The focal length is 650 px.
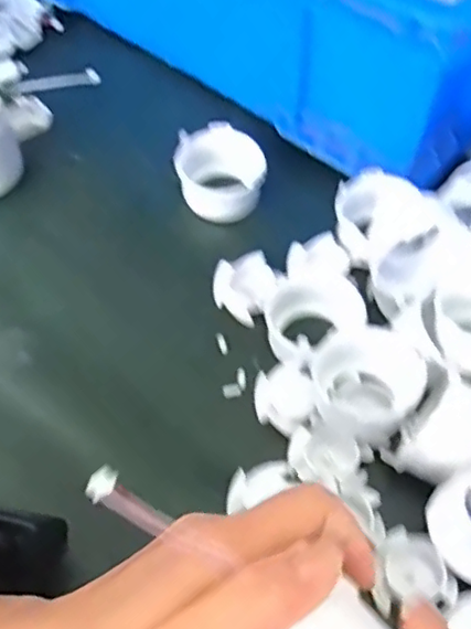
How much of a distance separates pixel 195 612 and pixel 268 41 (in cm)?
35.9

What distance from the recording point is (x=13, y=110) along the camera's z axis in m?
0.45

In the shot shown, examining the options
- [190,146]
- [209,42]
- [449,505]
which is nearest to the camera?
[449,505]

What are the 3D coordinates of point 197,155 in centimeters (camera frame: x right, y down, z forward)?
(-2.4, -9.8, 43.6)

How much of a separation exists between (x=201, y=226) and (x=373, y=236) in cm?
10.8

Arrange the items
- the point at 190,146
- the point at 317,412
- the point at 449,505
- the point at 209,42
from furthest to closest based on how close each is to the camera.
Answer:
the point at 209,42
the point at 190,146
the point at 317,412
the point at 449,505

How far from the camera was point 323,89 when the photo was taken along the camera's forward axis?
42.8 cm

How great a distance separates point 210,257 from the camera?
1.348 feet

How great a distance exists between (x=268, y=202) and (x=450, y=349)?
166 millimetres

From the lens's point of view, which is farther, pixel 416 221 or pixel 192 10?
pixel 192 10

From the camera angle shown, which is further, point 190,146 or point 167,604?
point 190,146

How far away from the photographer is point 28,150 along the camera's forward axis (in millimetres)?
449

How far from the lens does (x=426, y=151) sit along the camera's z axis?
1.422 ft

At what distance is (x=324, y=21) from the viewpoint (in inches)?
15.54

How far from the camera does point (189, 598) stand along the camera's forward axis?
183 mm

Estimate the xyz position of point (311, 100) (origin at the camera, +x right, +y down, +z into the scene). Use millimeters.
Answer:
(48, -131, 440)

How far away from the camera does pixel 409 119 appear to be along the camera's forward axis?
38.9 centimetres

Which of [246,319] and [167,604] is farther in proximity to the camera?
[246,319]

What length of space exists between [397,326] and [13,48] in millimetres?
349

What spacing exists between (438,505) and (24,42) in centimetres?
45.4

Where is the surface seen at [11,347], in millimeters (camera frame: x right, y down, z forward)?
(-125, 20, 366)

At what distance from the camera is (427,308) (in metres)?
0.34

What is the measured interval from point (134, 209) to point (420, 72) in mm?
185
